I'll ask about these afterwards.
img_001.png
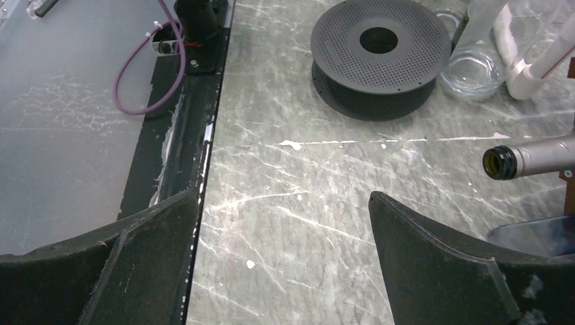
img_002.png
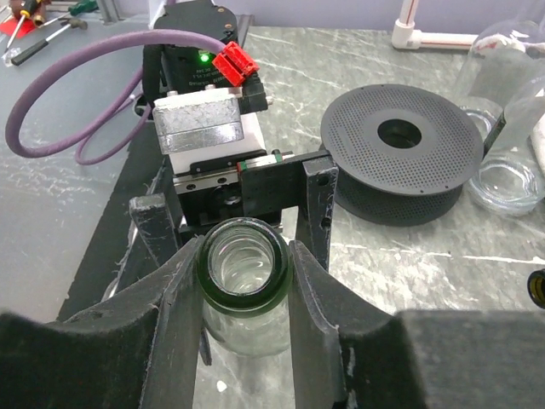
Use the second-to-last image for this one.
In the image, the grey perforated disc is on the right.
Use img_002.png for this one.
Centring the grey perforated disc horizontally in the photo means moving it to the left.
